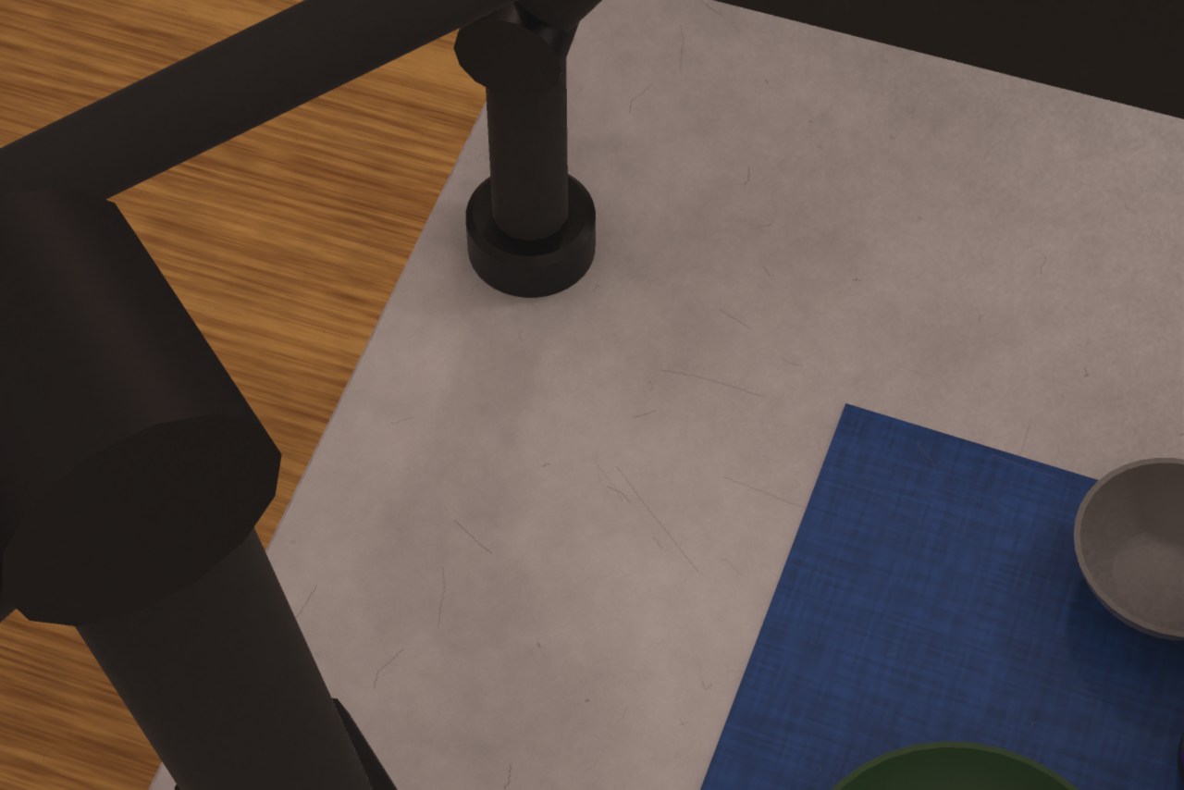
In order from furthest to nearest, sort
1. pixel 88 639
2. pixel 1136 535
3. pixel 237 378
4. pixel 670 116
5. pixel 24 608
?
pixel 237 378
pixel 670 116
pixel 1136 535
pixel 88 639
pixel 24 608

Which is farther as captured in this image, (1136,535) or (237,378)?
(237,378)

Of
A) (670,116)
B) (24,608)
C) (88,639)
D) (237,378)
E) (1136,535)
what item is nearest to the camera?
(24,608)

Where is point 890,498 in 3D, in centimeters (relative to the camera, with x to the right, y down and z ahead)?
(14.9, 5.2, 117.3)

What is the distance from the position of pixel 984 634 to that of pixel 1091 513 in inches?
3.10

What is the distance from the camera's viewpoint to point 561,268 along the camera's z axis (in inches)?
48.24

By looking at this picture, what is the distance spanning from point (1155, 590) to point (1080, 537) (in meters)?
0.049

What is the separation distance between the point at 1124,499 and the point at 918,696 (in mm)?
146

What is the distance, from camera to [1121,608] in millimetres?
1128

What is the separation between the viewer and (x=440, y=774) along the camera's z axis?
1090mm

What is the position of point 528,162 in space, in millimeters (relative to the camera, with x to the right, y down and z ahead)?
(-32, -116, 1169)

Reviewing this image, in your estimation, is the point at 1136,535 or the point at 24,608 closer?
the point at 24,608

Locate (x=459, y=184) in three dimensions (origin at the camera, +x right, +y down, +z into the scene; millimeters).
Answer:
(-73, -116, 1287)

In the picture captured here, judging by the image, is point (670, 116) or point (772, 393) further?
point (670, 116)

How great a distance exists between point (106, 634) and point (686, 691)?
47.2cm

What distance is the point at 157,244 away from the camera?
6.969 ft

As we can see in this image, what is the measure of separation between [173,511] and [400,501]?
561 mm

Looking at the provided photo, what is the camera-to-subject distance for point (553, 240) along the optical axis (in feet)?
4.007

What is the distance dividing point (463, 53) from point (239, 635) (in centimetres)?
45.8

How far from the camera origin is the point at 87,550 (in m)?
0.604

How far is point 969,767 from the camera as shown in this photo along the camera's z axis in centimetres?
106.2

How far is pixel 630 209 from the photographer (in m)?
1.278

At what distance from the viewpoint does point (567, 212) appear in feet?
4.022
